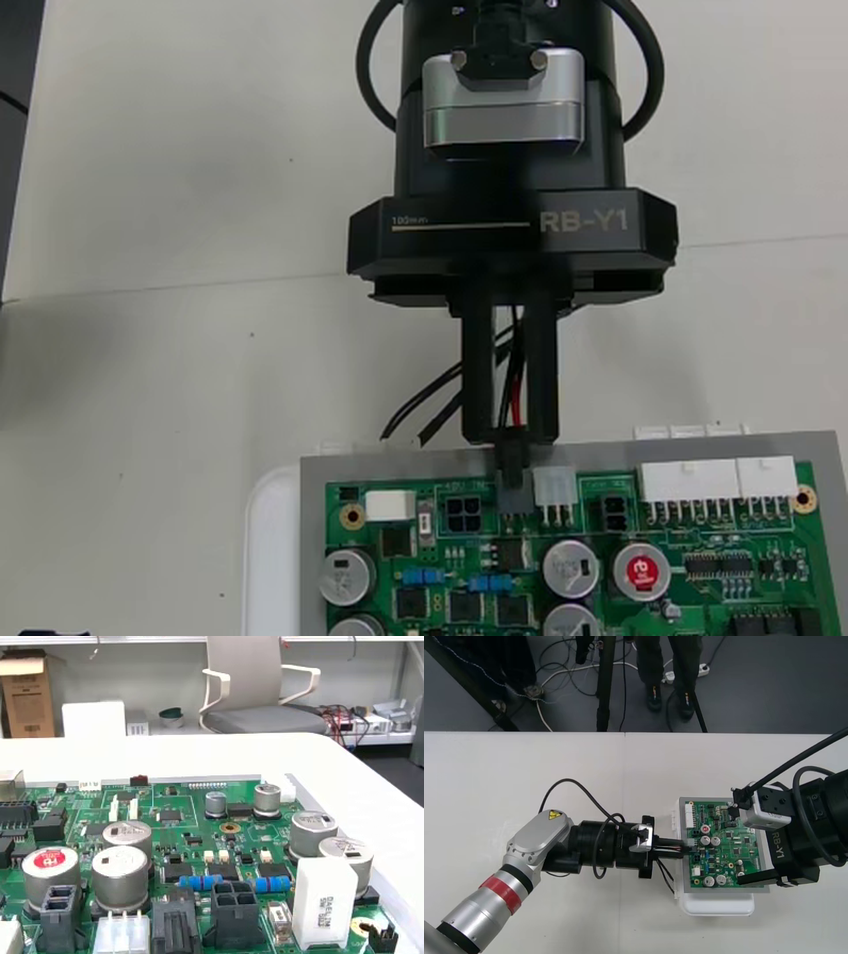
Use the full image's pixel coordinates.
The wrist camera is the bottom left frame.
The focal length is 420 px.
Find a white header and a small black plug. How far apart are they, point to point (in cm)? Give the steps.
White header: pixel (121, 941), depth ≈ 11.2 cm
Small black plug: pixel (179, 941), depth ≈ 11.1 cm
Difference across the image ≈ 1.6 cm
Depth difference = 11.2 - 11.1 = 0.1 cm
Distance = sqrt(difference across the image^2 + depth difference^2) = sqrt(1.6^2 + 0.1^2) = 1.6 cm
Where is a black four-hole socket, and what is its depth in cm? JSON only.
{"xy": [235, 914], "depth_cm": 12.2}
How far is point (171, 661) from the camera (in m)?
2.756
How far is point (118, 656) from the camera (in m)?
2.679
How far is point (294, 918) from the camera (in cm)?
12.7
